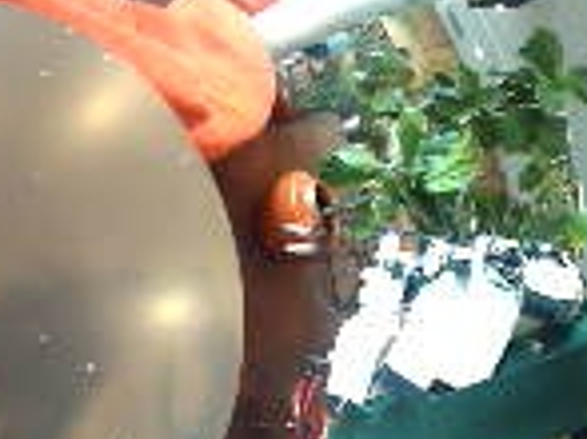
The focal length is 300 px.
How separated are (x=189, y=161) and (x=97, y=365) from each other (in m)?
0.427

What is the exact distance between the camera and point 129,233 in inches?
16.35

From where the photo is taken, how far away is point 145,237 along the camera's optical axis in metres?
0.439

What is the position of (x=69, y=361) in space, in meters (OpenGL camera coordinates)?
(-0.262, -0.146, -0.263)

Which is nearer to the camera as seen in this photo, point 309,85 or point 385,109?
point 385,109

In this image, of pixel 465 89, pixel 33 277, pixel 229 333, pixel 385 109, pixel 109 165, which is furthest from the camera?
pixel 385 109

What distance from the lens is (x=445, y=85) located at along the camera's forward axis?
74.45 inches

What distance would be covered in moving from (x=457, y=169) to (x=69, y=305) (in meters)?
1.027

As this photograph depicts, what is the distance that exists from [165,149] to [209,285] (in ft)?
0.884

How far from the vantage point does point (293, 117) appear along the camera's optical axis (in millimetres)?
3153

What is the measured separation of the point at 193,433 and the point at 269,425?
1.557 meters

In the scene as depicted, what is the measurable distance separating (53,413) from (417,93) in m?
2.473

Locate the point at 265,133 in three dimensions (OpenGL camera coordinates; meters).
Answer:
(-0.252, 0.822, -2.906)

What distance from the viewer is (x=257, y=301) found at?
1928mm

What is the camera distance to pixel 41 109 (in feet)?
1.131

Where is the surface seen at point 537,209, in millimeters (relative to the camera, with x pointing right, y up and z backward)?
(1394, 161, -1501)

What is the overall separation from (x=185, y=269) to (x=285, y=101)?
285.6 cm

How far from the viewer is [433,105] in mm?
1915

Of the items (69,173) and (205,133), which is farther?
(205,133)

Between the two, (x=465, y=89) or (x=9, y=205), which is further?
(x=465, y=89)

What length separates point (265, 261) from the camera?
2.175 m

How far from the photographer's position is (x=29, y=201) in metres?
0.295

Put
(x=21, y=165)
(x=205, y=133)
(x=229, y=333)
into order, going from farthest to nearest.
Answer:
(x=205, y=133), (x=229, y=333), (x=21, y=165)
